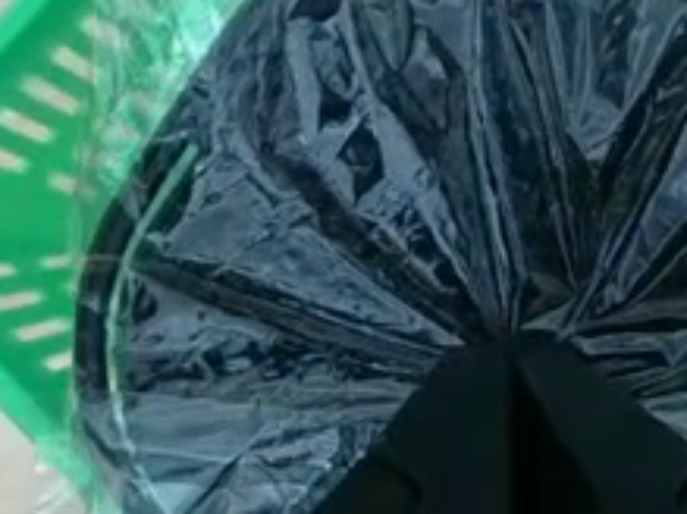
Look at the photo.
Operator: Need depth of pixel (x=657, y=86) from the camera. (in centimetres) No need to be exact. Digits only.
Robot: 11
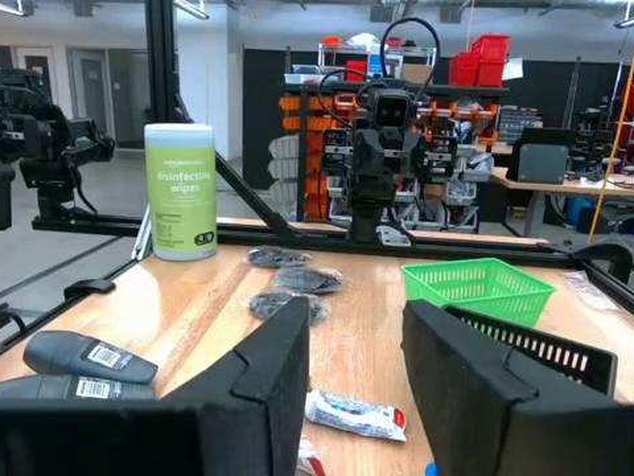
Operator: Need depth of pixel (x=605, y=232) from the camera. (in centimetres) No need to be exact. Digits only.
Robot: 343
